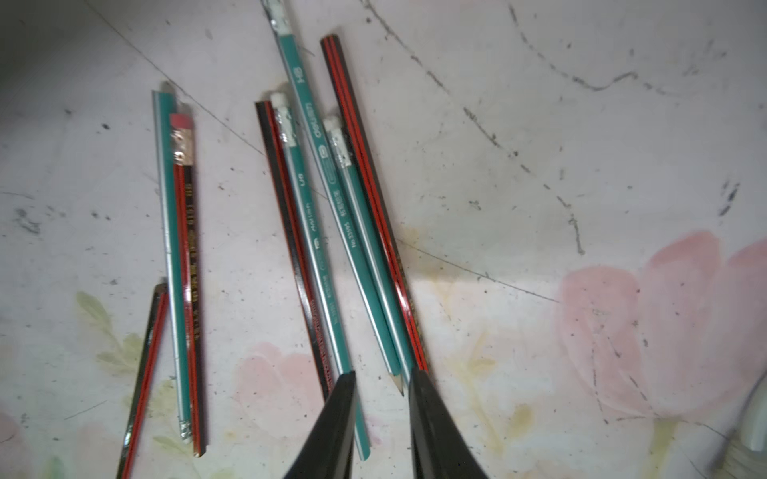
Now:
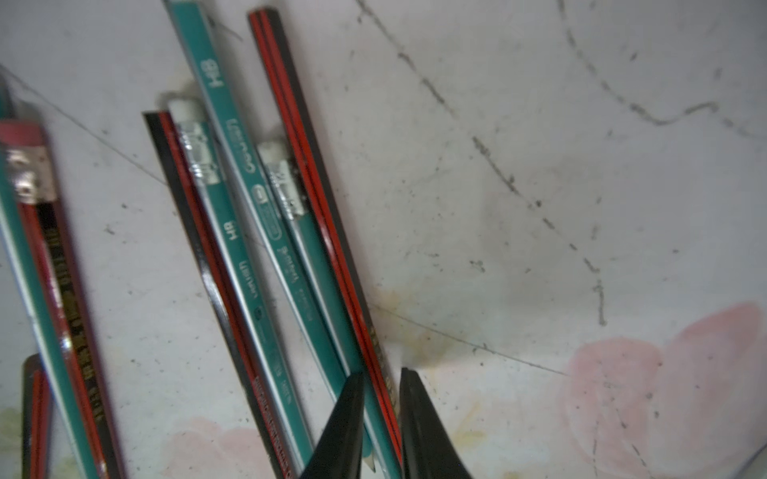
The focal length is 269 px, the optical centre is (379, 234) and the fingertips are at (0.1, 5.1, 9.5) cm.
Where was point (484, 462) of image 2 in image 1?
[496, 392]
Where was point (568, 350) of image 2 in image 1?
[556, 278]
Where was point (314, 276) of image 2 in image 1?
[357, 211]
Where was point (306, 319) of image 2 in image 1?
[351, 246]
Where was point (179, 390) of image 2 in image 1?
[253, 317]
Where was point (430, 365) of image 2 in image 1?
[443, 292]
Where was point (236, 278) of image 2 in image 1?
[304, 214]
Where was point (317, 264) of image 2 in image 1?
[359, 202]
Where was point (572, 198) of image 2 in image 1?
[540, 148]
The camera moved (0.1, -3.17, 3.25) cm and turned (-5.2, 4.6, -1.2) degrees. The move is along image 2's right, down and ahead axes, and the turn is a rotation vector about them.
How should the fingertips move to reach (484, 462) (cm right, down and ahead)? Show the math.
Match in image 1: (496, 392)
Lens distortion: small
Corrected for the turn = (496, 392) rotated by (5.2, -4.6, 1.2) degrees = (464, 359)
Shift in y = 359 − 462 = -103 px
Pixels from centre = 359 − 234 = 125 px
Depth = (focal length × move down − pixels from centre × move ahead) ÷ shift = (269 × (-3.17) − 125 × 3.25) ÷ (-103) = (-852.73 − 406.25) ÷ (-103) = -1258.98 ÷ (-103) = 12.2 cm
Right of the camera ≈ 4.8 cm
Down from the camera ≈ 9.7 cm
From the fingertips = (right, down, depth) − fingertips = (4.8, 9.7, 12.2) − (0.1, 5.1, 9.5) = (4.7, 4.6, 2.7) cm
Between the fingers? no
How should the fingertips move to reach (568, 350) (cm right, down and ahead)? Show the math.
Match in image 1: (556, 278)
Lens distortion: small
Corrected for the turn = (556, 278) rotated by (5.2, -4.6, 1.2) degrees = (524, 255)
Shift in y = 255 − 350 = -95 px
Pixels from centre = 255 − 234 = 21 px
Depth = (focal length × move down − pixels from centre × move ahead) ÷ shift = (269 × (-3.17) − 21 × 3.25) ÷ (-95) = (-852.73 − 68.25) ÷ (-95) = -920.98 ÷ (-95) = 9.7 cm
Right of the camera ≈ 6.8 cm
Down from the camera ≈ 3.9 cm
From the fingertips = (right, down, depth) − fingertips = (6.8, 3.9, 9.7) − (0.1, 5.1, 9.5) = (6.7, -1.2, 0.2) cm
Between the fingers? no
